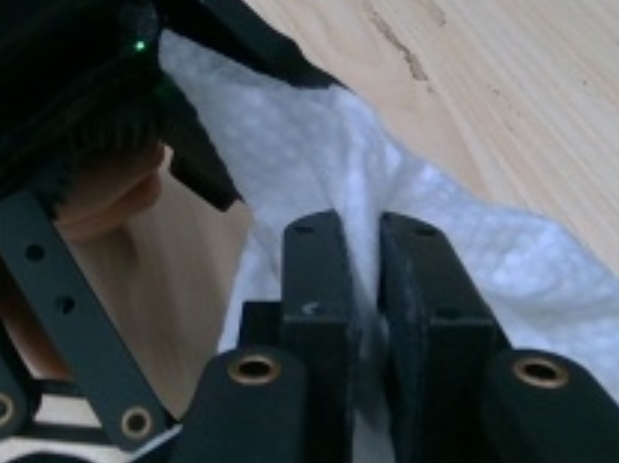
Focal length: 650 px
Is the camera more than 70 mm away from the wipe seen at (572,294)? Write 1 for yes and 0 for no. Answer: 1
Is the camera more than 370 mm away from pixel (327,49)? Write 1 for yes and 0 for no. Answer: 0
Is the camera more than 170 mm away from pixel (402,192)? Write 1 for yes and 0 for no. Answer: 0
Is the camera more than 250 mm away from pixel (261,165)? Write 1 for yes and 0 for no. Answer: 0
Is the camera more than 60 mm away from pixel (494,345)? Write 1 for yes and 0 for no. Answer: 1
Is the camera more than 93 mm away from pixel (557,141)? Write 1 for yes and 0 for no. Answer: 1
